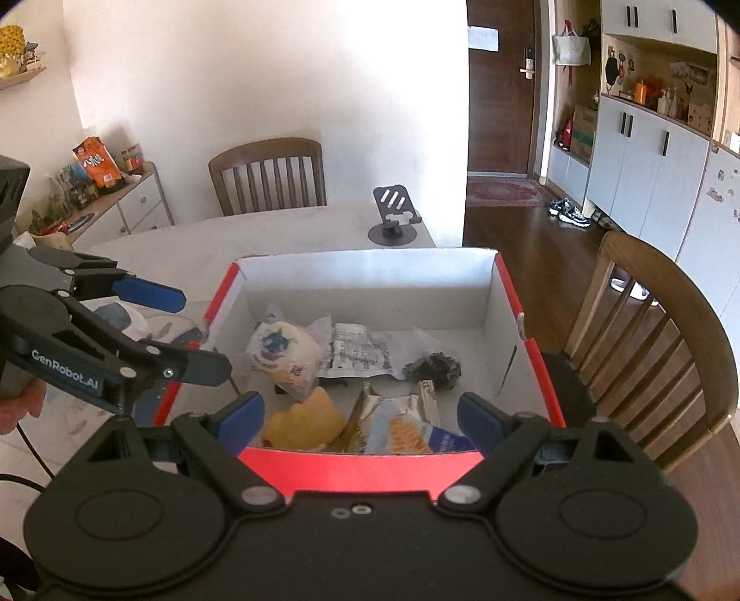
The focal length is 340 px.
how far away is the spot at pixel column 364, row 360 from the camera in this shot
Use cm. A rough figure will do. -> 34 cm
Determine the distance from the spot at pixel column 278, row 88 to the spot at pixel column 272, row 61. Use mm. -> 116 mm
